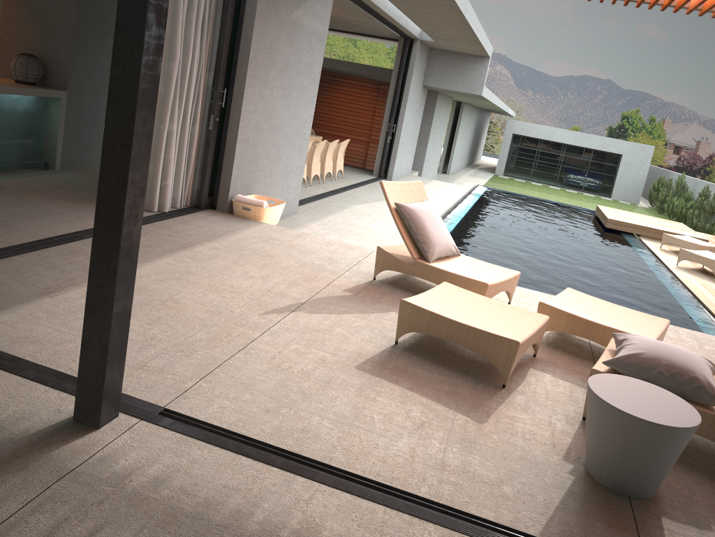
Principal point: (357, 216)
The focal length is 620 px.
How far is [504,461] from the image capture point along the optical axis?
2.78 m

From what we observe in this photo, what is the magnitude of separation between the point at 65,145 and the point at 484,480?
6298mm

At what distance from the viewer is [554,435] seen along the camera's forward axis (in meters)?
3.10

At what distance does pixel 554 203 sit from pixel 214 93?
39.7 feet

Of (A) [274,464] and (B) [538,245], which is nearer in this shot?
(A) [274,464]

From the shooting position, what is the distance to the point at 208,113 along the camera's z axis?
649 cm

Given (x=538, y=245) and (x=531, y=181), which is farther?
(x=531, y=181)

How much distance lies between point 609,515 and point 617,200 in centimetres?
2909

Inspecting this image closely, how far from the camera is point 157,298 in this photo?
154 inches

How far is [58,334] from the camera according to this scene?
10.4 feet

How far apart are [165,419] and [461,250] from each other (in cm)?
631

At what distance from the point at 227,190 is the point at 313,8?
2666 millimetres

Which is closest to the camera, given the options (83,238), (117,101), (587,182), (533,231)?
(117,101)

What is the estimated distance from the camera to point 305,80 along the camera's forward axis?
7924 mm

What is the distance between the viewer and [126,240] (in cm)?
230

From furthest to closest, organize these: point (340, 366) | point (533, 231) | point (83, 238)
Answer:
1. point (533, 231)
2. point (83, 238)
3. point (340, 366)

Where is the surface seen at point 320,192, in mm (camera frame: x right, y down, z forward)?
(-642, -420, 10801)

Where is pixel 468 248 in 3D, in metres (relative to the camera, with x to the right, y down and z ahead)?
(1.56, 0.45, 8.66)

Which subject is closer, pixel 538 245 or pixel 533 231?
pixel 538 245

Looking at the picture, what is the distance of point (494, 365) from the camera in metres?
3.85

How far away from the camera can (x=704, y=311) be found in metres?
7.61

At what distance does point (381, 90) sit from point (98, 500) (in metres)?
17.5

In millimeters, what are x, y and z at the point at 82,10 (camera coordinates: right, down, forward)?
(-3076, -2308, 6908)
